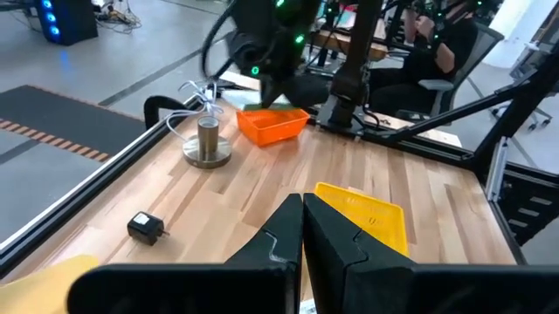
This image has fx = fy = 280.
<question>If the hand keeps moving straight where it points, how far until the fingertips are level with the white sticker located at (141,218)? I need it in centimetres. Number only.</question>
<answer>26.1</answer>
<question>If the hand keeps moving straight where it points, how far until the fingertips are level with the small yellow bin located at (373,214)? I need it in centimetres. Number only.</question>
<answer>35.1</answer>
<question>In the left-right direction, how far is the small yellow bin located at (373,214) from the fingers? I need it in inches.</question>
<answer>right 6.1</answer>
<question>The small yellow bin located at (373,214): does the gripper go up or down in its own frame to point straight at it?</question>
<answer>down</answer>
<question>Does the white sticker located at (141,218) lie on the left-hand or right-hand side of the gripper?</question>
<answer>left</answer>
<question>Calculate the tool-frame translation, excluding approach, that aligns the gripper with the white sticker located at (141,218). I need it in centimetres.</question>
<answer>left 21.7, down 16.7</answer>
